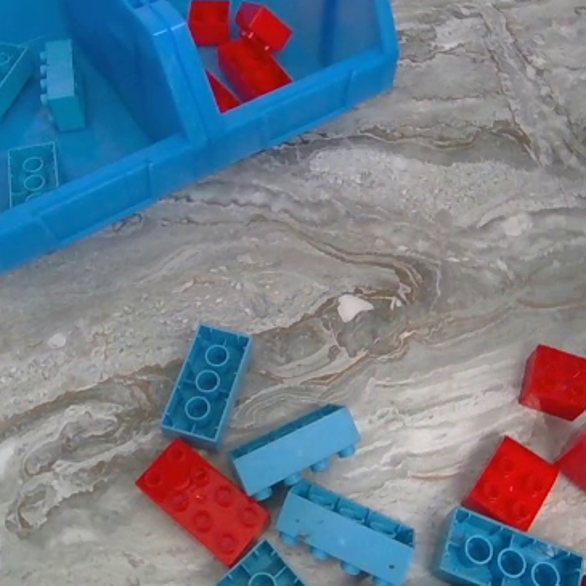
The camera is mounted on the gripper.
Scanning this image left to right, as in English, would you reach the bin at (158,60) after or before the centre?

before

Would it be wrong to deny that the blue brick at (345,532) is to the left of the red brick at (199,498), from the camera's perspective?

no

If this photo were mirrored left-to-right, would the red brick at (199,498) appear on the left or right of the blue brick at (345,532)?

right

